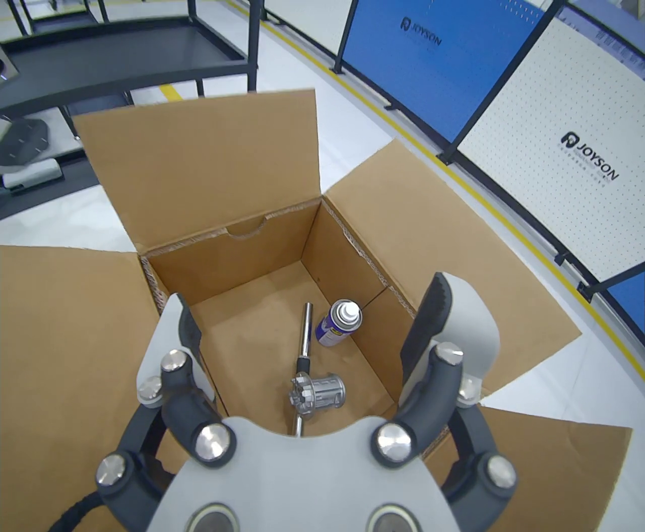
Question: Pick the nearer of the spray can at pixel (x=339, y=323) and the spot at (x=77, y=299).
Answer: I'd say the spot at (x=77, y=299).

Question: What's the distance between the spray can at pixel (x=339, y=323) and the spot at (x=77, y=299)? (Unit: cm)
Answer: Somewhere around 24.9 cm.

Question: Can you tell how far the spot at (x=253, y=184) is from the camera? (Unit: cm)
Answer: Maybe 27.0 cm.

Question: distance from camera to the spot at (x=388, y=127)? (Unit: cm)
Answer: Roughly 204.6 cm.

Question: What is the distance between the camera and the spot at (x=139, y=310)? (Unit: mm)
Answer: It's about 207 mm away.

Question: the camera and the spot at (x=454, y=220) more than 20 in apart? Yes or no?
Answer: no

